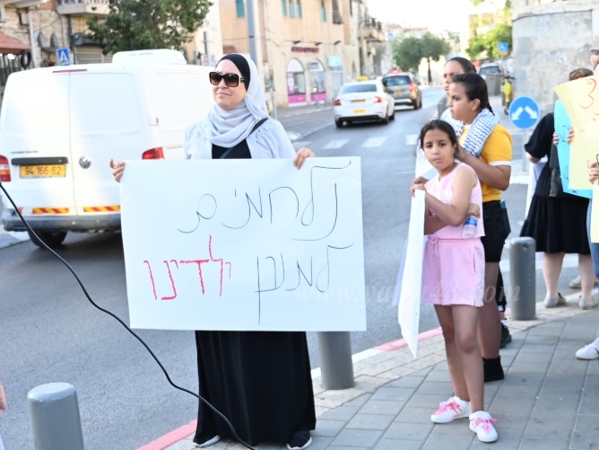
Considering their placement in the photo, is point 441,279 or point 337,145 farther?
point 337,145

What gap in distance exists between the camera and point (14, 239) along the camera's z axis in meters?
13.9

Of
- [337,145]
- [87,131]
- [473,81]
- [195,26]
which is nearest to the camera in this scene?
[473,81]

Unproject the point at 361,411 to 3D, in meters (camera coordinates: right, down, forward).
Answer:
(0.37, 1.11, 5.53)

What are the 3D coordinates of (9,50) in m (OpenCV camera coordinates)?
(-9.60, -5.75, 33.11)

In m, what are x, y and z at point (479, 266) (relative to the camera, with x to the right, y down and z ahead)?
(0.97, 0.22, 4.98)

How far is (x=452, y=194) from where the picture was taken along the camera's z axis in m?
4.95

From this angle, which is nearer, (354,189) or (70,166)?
(354,189)

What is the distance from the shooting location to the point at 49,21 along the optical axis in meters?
38.9

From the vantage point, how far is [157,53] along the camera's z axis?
1269 centimetres

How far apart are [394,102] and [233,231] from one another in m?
40.6

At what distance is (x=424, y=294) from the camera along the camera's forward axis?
506 cm

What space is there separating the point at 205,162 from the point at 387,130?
2805 centimetres

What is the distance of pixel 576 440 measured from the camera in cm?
482

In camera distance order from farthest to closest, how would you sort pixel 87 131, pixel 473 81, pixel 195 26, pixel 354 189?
pixel 195 26 → pixel 87 131 → pixel 473 81 → pixel 354 189

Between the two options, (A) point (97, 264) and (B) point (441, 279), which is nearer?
(B) point (441, 279)

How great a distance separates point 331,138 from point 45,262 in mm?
19340

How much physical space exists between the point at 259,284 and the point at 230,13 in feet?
199

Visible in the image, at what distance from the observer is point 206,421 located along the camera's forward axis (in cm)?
519

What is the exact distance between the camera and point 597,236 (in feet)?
16.1

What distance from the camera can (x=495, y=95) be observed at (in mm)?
48957

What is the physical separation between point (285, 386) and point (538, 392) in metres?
1.68

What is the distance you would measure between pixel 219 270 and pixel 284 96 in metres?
57.0
